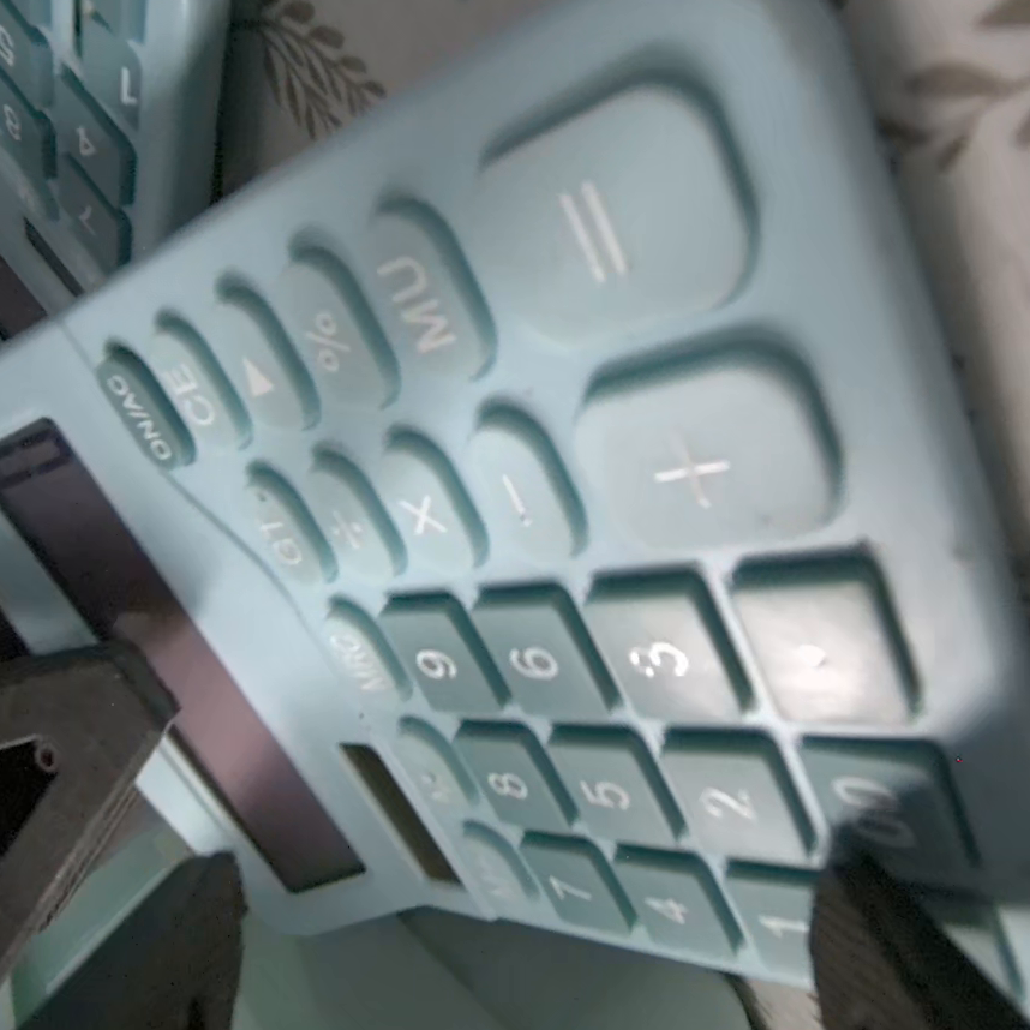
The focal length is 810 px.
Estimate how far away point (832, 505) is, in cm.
6.8
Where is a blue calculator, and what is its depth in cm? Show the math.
Position in the image: (615, 531)
Endpoints: (314, 149), (808, 973)
Size in pixels = √((808 − 314)² + (973 − 149)²) = 961 px
Physical size ≈ 10.7 cm
Distance = focal length × physical size / size in pixels = 810 × 10.7 / 961 = 9.0 cm
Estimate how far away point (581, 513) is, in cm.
8.3
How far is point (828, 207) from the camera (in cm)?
5.9
